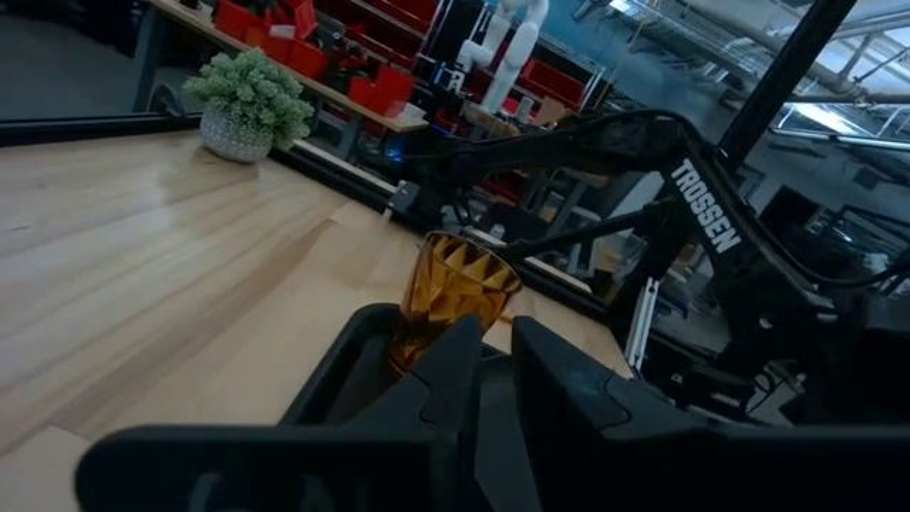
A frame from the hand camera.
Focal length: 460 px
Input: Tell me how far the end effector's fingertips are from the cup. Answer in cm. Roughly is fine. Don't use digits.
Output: twenty-five centimetres
